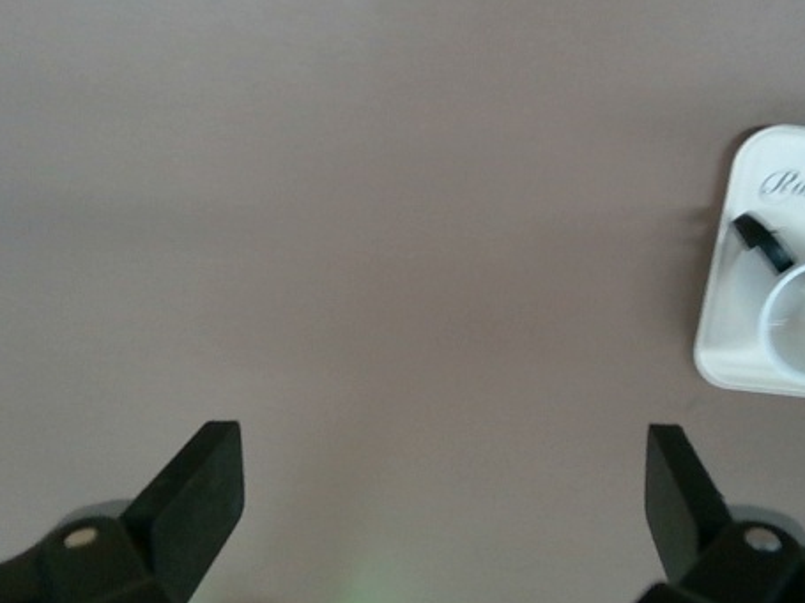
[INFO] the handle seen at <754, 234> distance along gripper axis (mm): 346
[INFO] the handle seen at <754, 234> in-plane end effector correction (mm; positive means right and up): (208, 8)
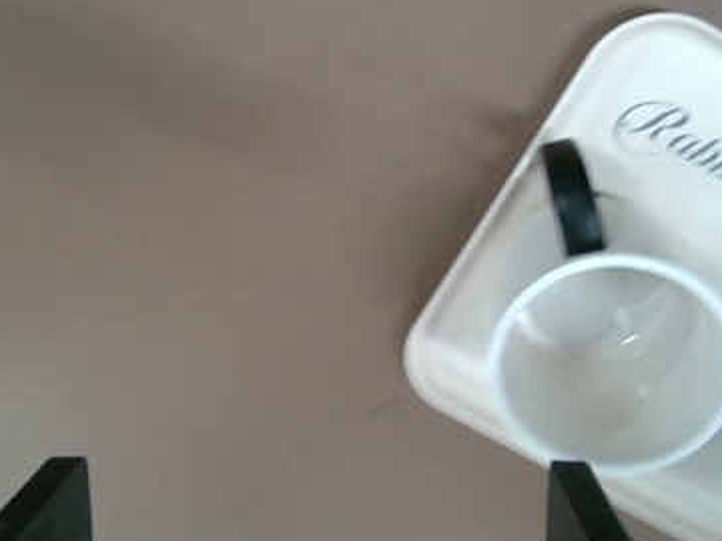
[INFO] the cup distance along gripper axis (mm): 215
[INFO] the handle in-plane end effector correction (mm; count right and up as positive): (88, 66)
